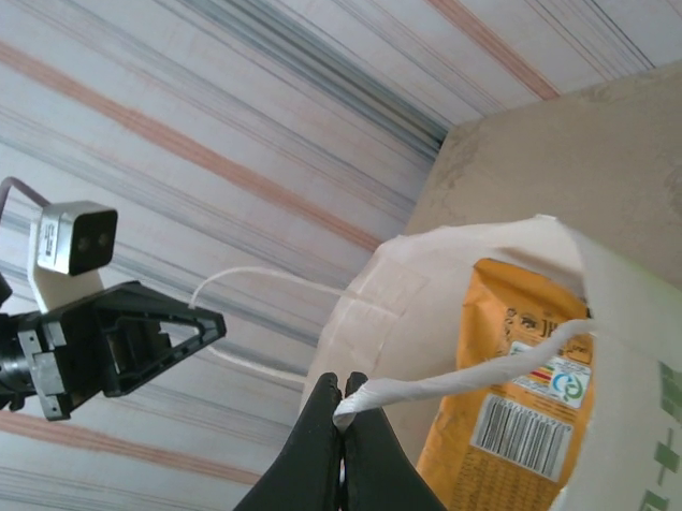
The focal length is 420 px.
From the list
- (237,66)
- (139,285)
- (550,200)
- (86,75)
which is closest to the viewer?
(139,285)

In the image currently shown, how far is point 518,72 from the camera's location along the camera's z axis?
590 mm

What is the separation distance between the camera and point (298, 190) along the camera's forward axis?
80.1 cm

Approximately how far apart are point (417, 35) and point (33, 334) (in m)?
0.595

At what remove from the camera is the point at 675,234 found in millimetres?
384

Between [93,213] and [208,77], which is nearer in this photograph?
[93,213]

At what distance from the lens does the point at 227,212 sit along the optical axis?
759mm

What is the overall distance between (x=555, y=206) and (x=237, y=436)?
2.249ft

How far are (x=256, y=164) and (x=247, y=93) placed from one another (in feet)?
0.409

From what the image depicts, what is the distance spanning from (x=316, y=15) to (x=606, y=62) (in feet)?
1.402

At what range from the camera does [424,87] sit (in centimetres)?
73.8

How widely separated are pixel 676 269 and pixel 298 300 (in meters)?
0.597

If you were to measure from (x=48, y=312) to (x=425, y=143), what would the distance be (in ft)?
2.487

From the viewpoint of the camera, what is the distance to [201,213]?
74.3 cm

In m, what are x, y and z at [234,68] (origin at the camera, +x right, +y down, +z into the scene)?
(-0.186, -0.328, 0.732)

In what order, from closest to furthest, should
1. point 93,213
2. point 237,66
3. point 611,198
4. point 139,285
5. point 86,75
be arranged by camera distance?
point 93,213 < point 139,285 < point 611,198 < point 86,75 < point 237,66

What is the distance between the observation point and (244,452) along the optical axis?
823 mm

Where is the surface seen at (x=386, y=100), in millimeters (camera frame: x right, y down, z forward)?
(87, -300, 813)

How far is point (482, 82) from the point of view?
0.648 metres

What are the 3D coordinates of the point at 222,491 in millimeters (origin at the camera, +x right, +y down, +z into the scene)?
(-229, 457, 816)

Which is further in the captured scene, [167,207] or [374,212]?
[374,212]

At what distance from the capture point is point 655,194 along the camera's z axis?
0.415m

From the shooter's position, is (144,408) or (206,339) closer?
(206,339)
